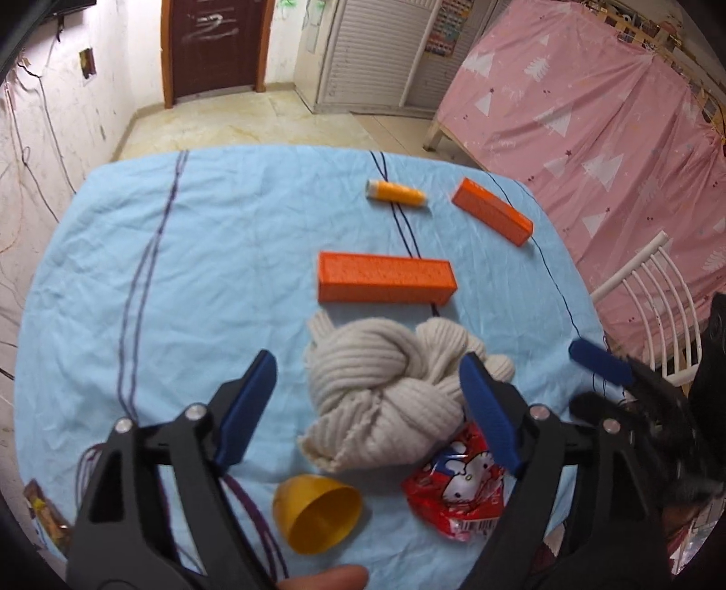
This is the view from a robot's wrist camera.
point-to-point distance the blue-covered table near (218, 254)–the spot at pixel (440, 263) = 15.2cm
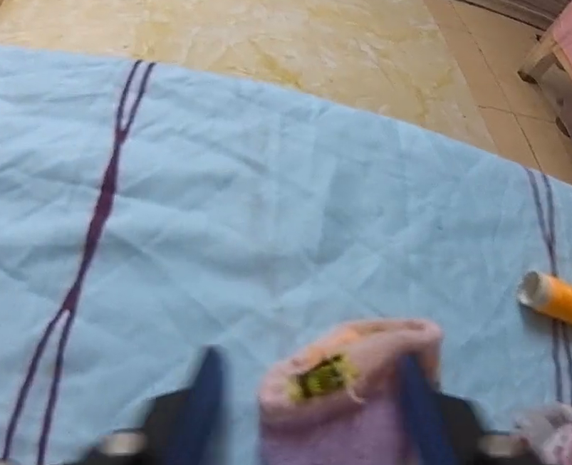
point-to-point distance the spot at pixel (81, 32)–the spot at pixel (387, 131) = 140.2cm
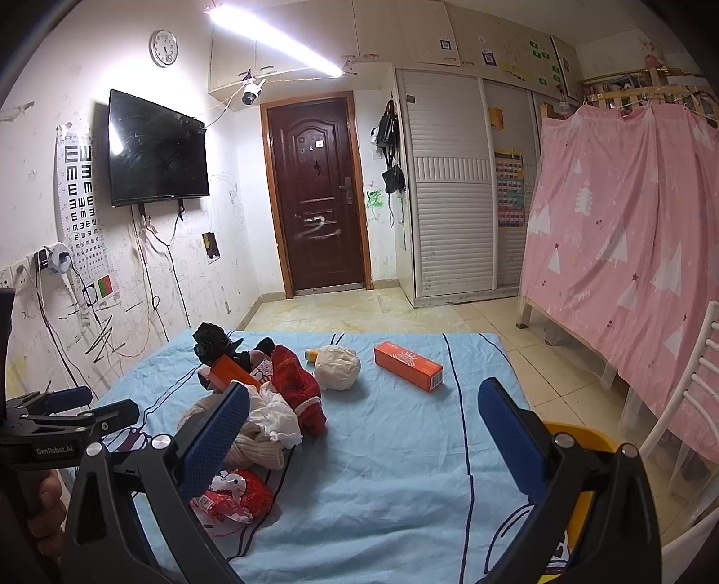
point-to-point distance the spot at pixel (404, 126)–the yellow container near (581, 435) = 209.5cm
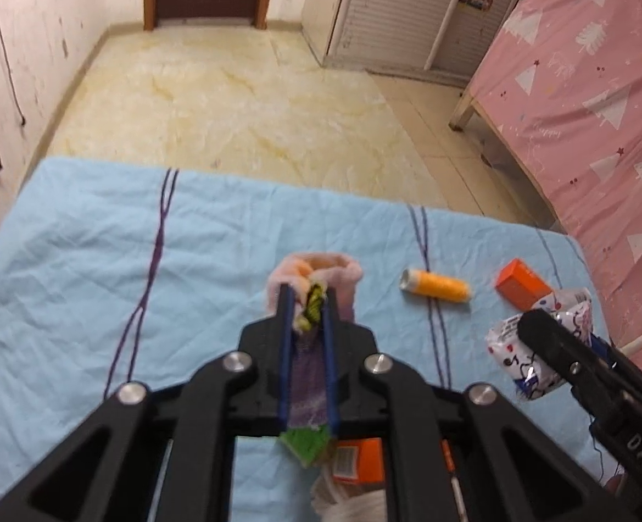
point-to-point distance the blue tablecloth near (82, 268)–the pack near (509, 348) = 26.0cm
